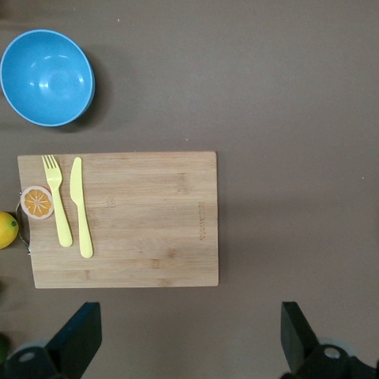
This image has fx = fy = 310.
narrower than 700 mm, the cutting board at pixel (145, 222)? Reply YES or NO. YES
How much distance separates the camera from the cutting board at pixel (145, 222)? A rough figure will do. 53 cm from the camera.
